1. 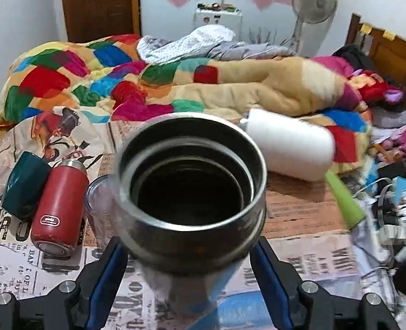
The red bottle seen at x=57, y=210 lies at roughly 22.4 cm from the camera.
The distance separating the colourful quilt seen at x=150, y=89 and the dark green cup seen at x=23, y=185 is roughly 53.4 cm.
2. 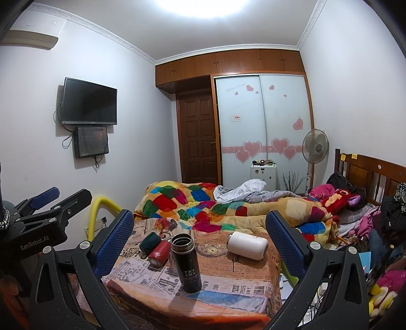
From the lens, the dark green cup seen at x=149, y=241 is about 55.8 cm away.
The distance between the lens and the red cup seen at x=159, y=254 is 48.3 cm.
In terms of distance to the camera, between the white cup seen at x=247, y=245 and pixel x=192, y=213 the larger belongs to pixel x=192, y=213.
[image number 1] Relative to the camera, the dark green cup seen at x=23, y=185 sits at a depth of 24.3 cm.
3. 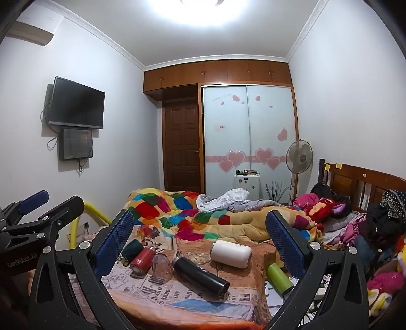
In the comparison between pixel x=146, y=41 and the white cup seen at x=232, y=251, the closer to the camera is the white cup seen at x=232, y=251.
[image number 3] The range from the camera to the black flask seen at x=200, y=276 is 38.2 cm.
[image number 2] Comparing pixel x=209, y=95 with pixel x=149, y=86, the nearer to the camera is pixel x=149, y=86.
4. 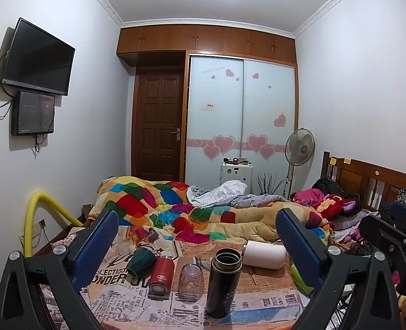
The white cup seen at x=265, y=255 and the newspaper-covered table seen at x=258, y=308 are 17.8 cm apart.
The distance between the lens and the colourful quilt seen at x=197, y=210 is 110.7 cm.
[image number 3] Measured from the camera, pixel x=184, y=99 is 299.0 cm away.
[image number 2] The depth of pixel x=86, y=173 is 124.6 cm.
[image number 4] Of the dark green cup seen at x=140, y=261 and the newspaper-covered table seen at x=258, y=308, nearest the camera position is the newspaper-covered table.
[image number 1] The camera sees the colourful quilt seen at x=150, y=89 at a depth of 70.1 cm.
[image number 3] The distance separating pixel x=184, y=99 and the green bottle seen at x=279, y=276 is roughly 319.5 cm.
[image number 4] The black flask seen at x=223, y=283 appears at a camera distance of 31.5 cm.
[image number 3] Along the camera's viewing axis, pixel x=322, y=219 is 79.6 cm out.
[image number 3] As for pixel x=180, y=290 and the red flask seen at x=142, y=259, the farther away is the red flask seen at x=142, y=259.
